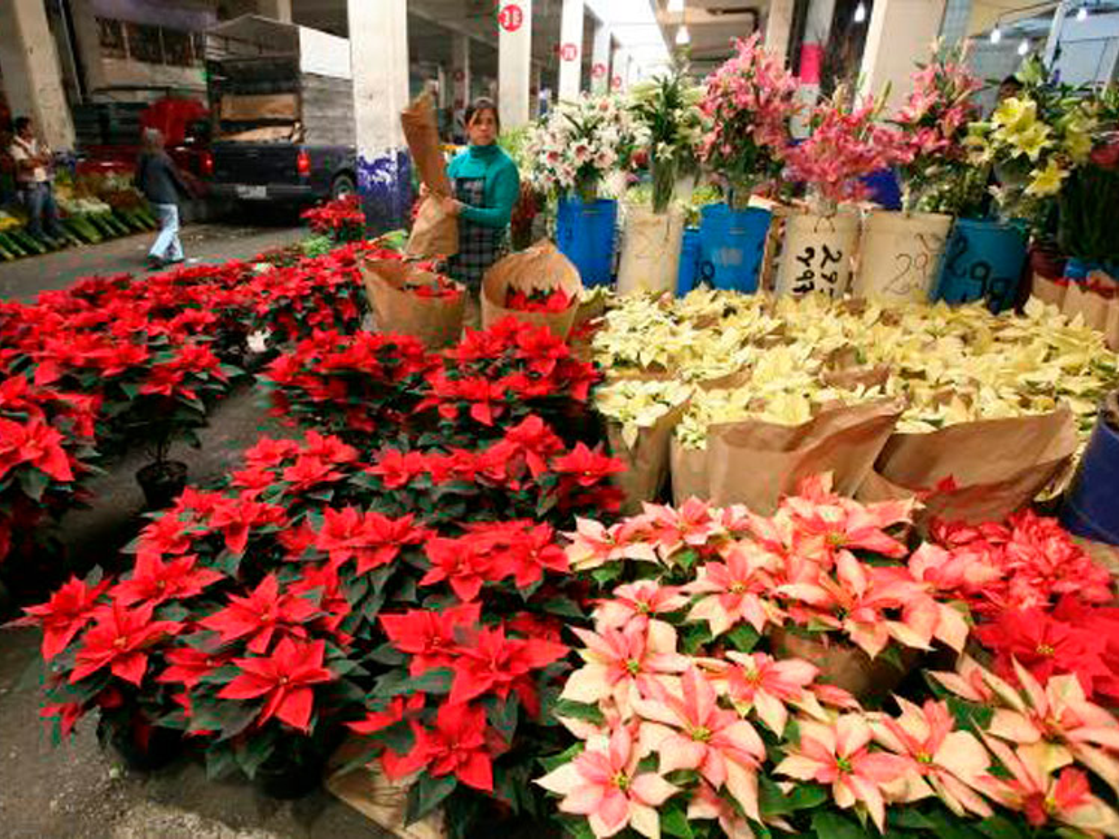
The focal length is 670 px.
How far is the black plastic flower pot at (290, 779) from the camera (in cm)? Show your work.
Opposite edges: (255, 782), (323, 778)
True size ≈ 19.8 cm
Size in the image = √((323 - 255)² + (782 - 778)²) = 68 px
Depth = focal length × true size / size in the image = 670 × 19.8 / 68 = 195.1 cm
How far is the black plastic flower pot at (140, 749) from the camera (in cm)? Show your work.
Opposite edges: (98, 731), (181, 755)
True size ≈ 26.2 cm
Size in the image = √((181 - 98)² + (755 - 731)²) = 86 px
Depth = focal length × true size / size in the image = 670 × 26.2 / 86 = 204.1 cm
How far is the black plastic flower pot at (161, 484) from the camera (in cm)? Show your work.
Opposite edges: (134, 476), (188, 476)
True size ≈ 28.2 cm
Size in the image = 188 - 134 = 54 px
Depth = focal length × true size / size in the image = 670 × 28.2 / 54 = 349.9 cm
